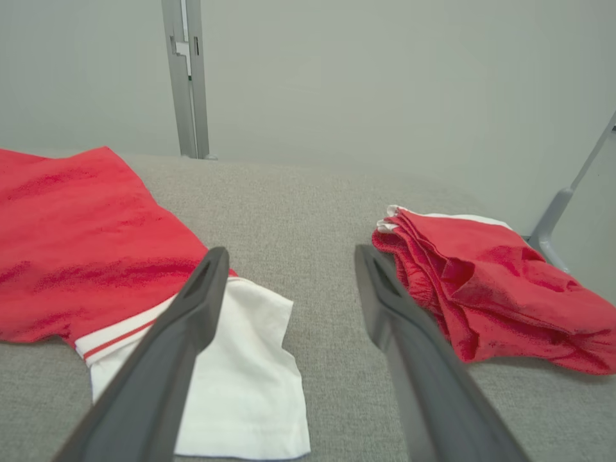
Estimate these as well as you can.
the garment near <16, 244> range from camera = 23.3 cm
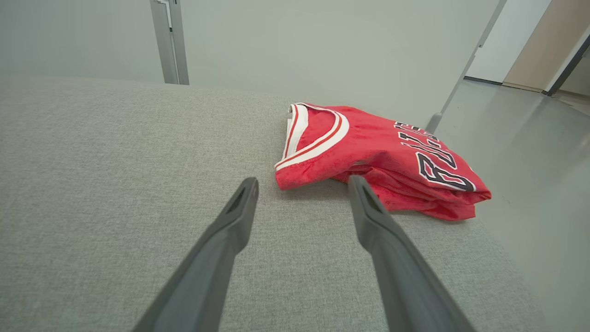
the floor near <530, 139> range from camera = 173.4 cm
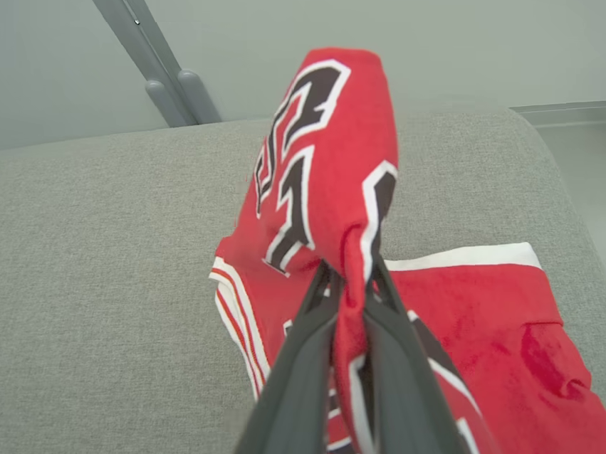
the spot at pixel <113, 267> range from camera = 33.3 cm
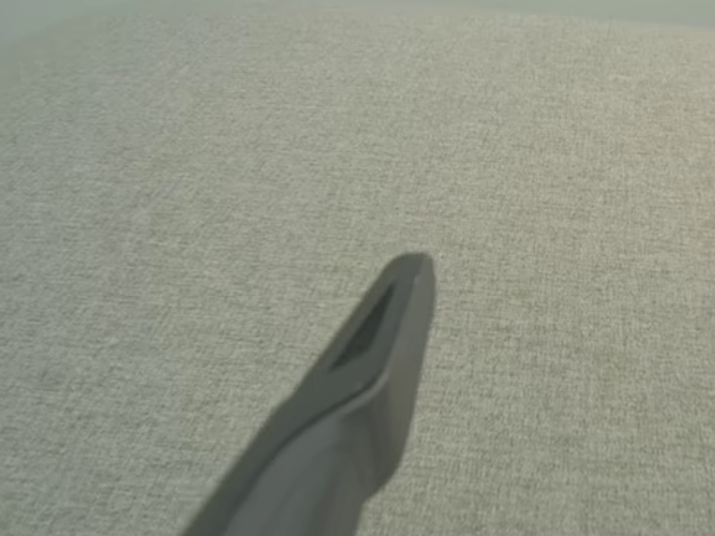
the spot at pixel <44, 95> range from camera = 39.5 cm
